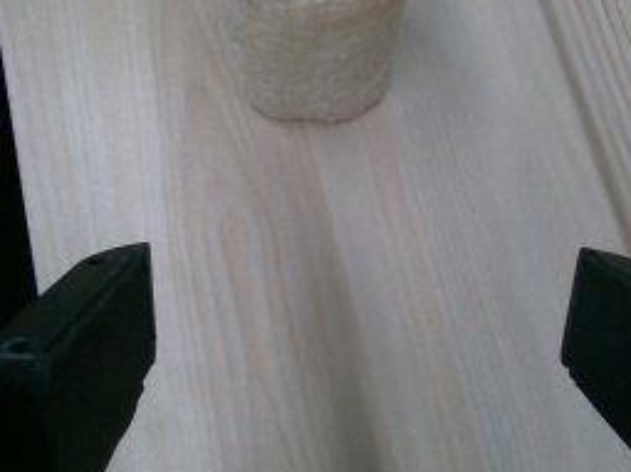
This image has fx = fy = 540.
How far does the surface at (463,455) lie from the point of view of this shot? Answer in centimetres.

The surface at (463,455) sits about 17.9 centimetres away.

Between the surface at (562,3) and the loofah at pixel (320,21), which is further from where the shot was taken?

The surface at (562,3), I'd say.

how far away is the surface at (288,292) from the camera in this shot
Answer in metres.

It's roughly 0.187 metres from the lens.

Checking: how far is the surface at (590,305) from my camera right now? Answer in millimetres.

Approximately 92 millimetres.

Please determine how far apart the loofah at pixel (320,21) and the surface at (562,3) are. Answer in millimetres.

About 125 millimetres, straight-line.

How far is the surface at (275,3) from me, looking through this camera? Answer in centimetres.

Its depth is about 12.8 centimetres.

